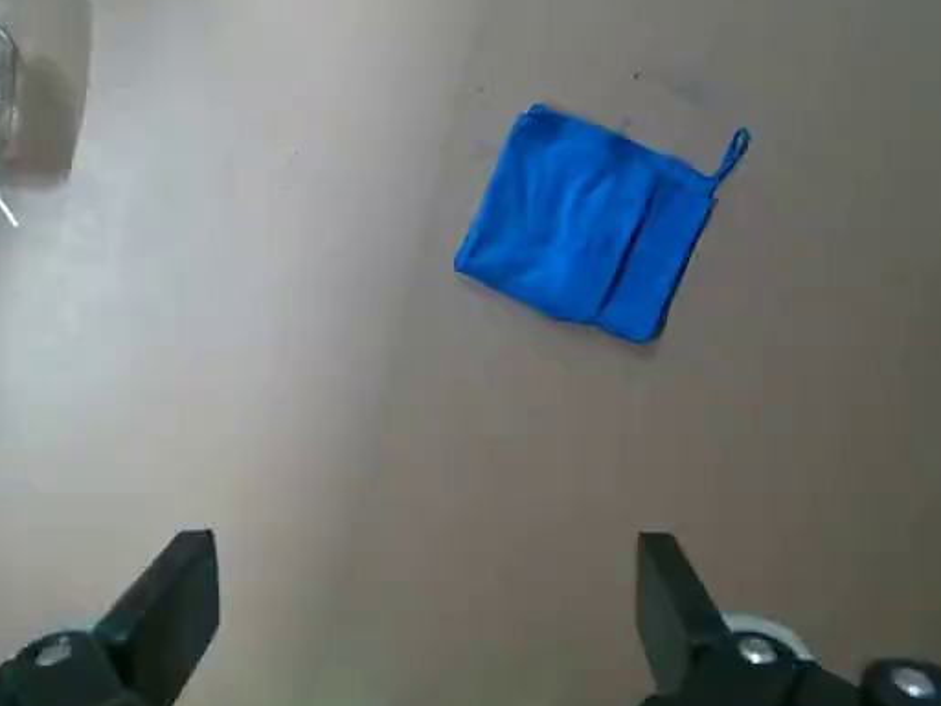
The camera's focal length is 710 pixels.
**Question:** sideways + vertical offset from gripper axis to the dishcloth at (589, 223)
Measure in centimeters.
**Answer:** Shift 10.0 cm to the right and 5.9 cm up.

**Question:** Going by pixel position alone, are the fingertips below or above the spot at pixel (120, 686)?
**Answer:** The fingertips appear above the spot at pixel (120, 686) in the picture.

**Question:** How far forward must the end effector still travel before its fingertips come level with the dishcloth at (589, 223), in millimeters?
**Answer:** Estimated 418 mm.

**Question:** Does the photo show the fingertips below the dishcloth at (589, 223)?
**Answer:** Yes.

